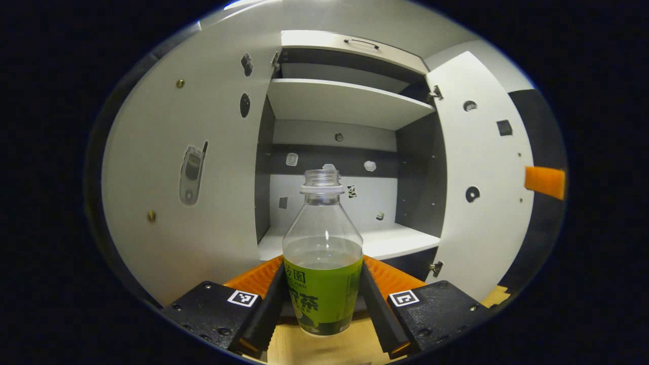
1. Camera-to-white cabinet at (345, 101) range?
15.4 inches
2. Along the viewing direction, how far away is point (349, 224)?
4.3 inches
3. From the camera's viewpoint, is the bottle at (323, 263) closer in than point (268, 143)? Return a boolean.
true
4. How far apart, point to point, are point (208, 84) and the white cabinet at (345, 101)?
15.1 inches
